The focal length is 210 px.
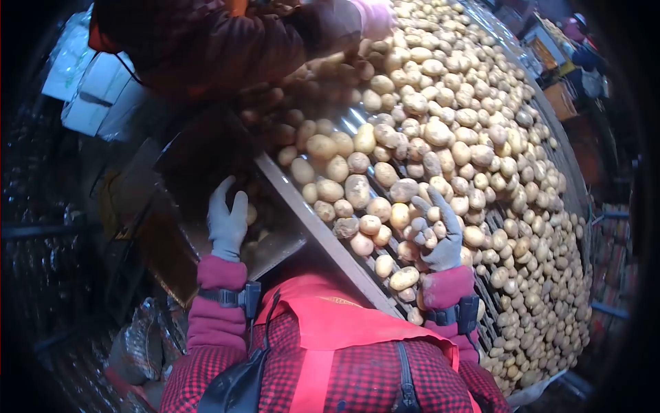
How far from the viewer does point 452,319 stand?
0.29 m

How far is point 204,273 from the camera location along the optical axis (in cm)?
30.9

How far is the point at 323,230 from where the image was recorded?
0.38 meters

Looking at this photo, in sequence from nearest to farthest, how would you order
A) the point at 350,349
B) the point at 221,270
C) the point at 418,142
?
the point at 350,349 < the point at 221,270 < the point at 418,142

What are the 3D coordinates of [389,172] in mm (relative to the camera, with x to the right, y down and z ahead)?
(127, -72, 397)

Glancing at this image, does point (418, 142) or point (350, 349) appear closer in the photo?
point (350, 349)

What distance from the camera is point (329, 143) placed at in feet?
1.23

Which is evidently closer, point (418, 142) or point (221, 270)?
point (221, 270)

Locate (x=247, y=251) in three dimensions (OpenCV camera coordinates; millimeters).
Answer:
(-248, 134, 643)

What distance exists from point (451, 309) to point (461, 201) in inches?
8.72

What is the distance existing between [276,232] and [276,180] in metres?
0.25

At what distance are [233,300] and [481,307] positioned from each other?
0.57 metres

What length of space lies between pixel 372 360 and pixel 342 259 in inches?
8.88

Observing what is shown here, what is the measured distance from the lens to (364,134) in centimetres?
40.2

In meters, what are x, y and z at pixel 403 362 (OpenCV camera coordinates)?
(0.074, 0.144, 0.150)

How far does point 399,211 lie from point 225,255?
0.33m

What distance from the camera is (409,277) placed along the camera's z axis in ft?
1.26

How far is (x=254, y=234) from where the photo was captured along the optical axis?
66.8 centimetres

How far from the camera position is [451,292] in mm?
305

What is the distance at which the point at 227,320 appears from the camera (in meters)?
0.30

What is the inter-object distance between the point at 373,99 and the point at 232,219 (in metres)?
0.38

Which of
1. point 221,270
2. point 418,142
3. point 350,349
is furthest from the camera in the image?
point 418,142
